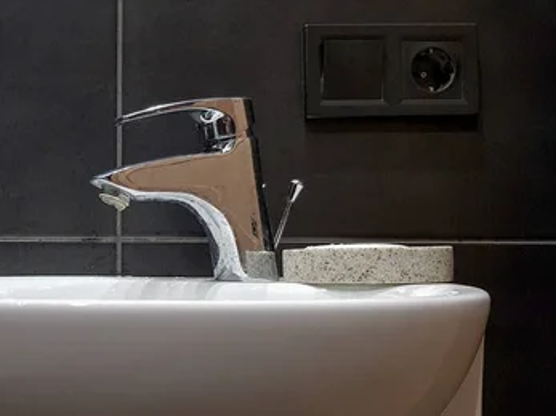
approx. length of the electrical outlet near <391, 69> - 0.148m
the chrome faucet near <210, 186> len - 0.168m
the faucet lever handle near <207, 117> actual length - 0.104m
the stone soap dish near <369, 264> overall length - 0.118m
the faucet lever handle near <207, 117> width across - 0.037m
